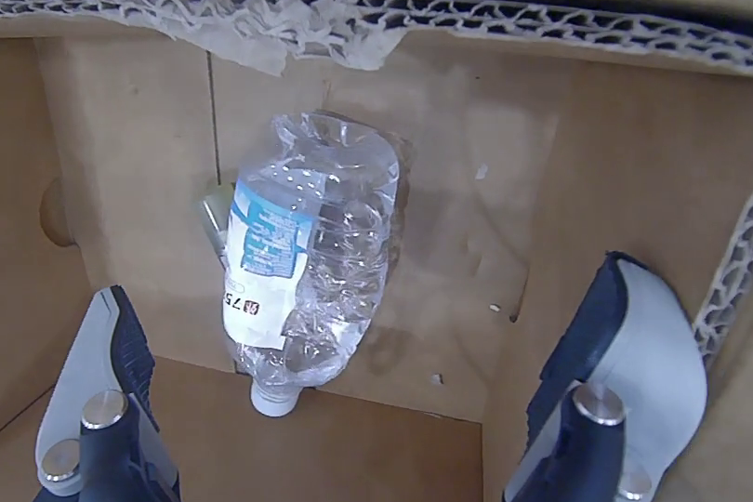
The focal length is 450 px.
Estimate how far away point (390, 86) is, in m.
0.20
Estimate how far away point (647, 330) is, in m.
0.09
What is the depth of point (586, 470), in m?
0.07
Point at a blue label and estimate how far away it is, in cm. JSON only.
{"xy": [260, 257], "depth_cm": 21.5}
